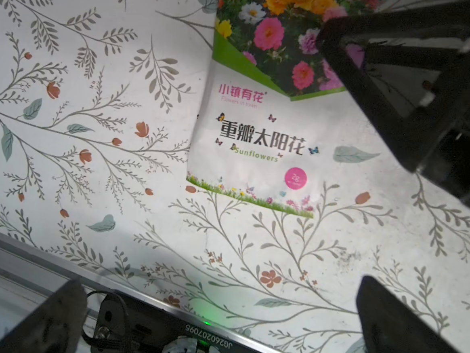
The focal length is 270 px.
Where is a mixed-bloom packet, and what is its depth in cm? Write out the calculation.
Location: (265, 149)
Edge pixels: (206, 82), (345, 104)
Apparent size = √((345 − 206)² + (104 − 82)²) = 141 px
True size ≈ 10.1 cm
Distance from the camera = focal length × true size / apparent size = 270 × 10.1 / 141 = 19.3 cm
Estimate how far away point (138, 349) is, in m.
0.24
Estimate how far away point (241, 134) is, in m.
0.21
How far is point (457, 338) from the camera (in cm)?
21.4
